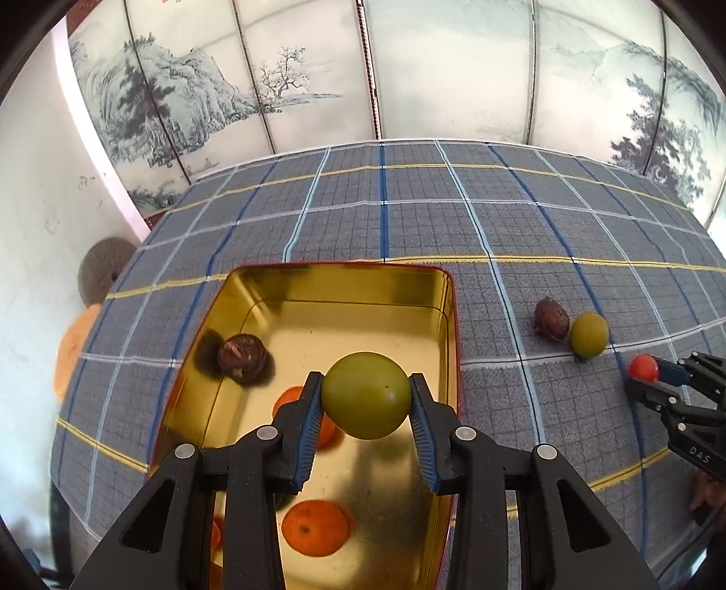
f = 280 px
From the camera, the spot at pixel column 458, row 383 is more distant than the spot at pixel column 273, row 466 by 7.2 cm.
As the crow flies, the spot at pixel column 183, row 377 to the spot at pixel column 458, row 383 is 17.7 cm.
The direct distance between the spot at pixel column 588, row 268 and the spot at pixel column 207, row 271 works out to 43.7 cm.
The range from the camera to the spot at pixel column 183, row 377 is 16.1 cm.
The range offset of the spot at pixel column 321, row 324 beyond the spot at pixel column 426, row 401 is 13.6 cm.
A string stretched from the spot at pixel column 273, row 466 to the spot at pixel column 321, row 324 would measure 16.7 cm.
